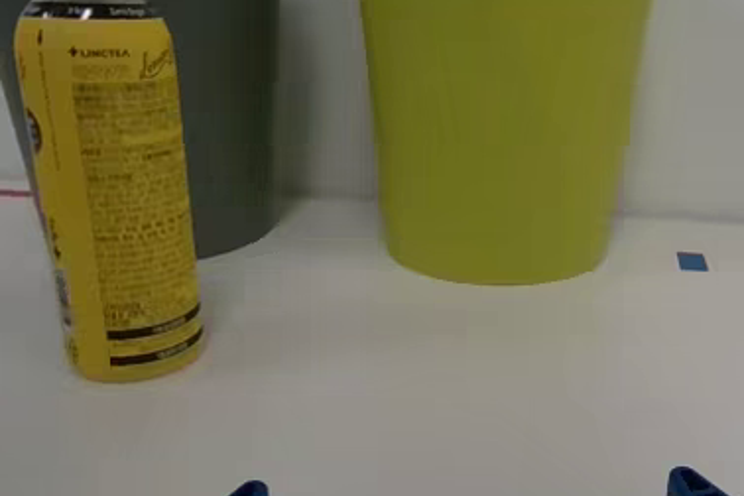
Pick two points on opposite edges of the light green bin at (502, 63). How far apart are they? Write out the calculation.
True size ≈ 16.4 cm
Edges: (371, 83), (632, 83)
Size in pixels = 632 - 371 = 261 px
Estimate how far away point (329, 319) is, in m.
0.44
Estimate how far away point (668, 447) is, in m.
0.33
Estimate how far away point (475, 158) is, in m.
0.46
